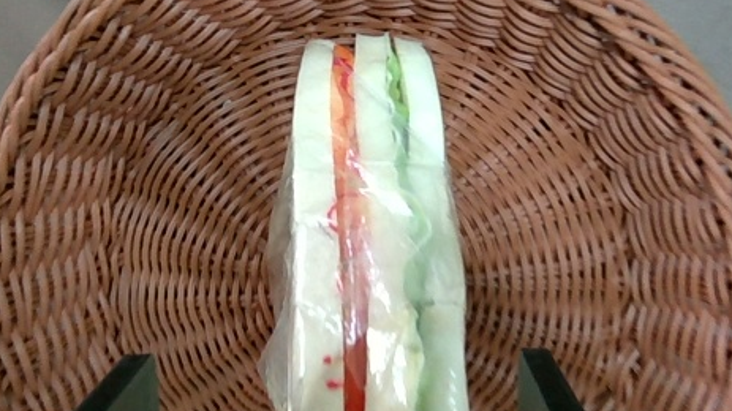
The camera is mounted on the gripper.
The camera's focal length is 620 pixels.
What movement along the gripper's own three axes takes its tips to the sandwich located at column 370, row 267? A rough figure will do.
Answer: right by 1 centimetre, up by 2 centimetres, back by 0 centimetres
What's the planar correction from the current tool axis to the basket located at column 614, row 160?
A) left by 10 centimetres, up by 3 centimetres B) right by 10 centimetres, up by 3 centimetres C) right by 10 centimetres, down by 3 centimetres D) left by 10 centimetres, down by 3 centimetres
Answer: B)
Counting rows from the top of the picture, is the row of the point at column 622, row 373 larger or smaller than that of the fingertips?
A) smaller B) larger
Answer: B)
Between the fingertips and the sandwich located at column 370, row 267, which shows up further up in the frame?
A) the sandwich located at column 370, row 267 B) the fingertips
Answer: A)
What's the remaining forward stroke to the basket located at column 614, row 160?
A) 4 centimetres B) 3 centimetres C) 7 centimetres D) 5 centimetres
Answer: C)
